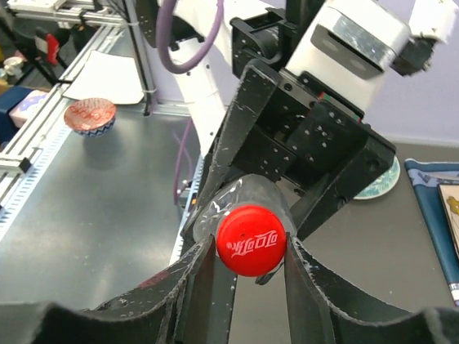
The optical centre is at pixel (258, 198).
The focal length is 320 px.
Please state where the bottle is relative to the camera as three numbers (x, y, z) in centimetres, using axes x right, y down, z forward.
(-0.4, 0.8, 13.3)

